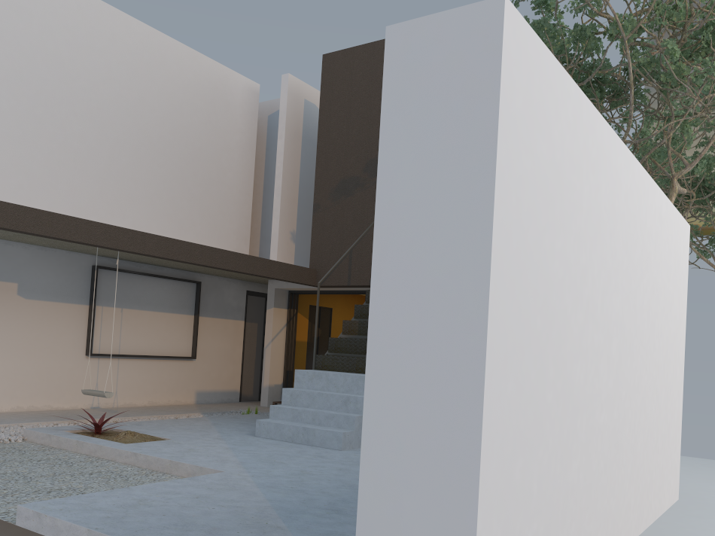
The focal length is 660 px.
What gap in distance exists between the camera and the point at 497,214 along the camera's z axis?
7.59ft

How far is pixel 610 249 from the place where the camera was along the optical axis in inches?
141

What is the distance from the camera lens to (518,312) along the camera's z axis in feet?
8.11

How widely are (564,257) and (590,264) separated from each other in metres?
0.40

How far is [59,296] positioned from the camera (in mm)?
9097

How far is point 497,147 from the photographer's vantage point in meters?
2.31

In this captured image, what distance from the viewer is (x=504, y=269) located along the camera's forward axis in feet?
7.75

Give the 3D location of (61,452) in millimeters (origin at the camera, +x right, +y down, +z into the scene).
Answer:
(-2737, 1705, 6037)

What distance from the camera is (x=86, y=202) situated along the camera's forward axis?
31.2 ft

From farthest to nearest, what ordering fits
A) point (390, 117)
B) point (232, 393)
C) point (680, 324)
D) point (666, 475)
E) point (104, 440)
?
point (232, 393)
point (104, 440)
point (680, 324)
point (666, 475)
point (390, 117)

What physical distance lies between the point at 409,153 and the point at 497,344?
780 millimetres

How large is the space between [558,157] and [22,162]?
7.92m

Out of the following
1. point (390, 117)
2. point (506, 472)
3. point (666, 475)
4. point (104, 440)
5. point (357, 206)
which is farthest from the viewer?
point (357, 206)

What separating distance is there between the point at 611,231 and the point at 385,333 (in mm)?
1742

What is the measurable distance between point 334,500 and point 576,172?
8.38 feet

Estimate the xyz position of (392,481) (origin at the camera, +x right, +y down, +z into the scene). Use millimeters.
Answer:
(127, 774, 2357)

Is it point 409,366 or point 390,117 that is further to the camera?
point 390,117

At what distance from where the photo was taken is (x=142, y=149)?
10.3 metres

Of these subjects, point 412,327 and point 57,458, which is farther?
point 57,458

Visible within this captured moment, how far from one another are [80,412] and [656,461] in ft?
23.8

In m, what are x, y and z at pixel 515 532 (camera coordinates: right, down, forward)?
(0.60, 1.00, 2.43)

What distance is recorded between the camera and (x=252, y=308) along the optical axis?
40.2ft

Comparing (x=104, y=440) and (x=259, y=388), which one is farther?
(x=259, y=388)
